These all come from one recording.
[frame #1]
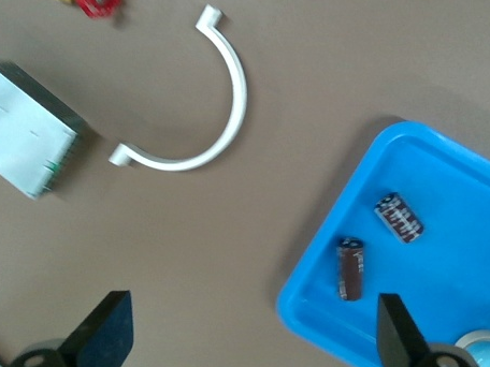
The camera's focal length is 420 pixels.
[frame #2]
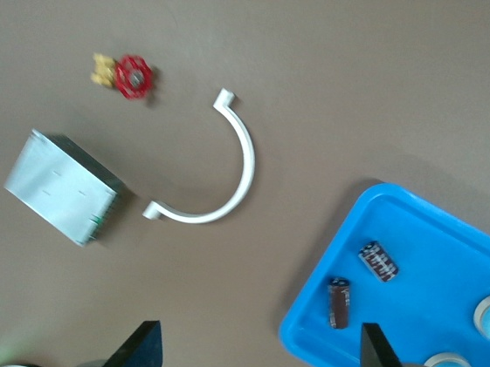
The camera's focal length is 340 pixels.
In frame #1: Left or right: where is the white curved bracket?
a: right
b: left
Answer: b
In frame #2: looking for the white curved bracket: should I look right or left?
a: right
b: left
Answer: b
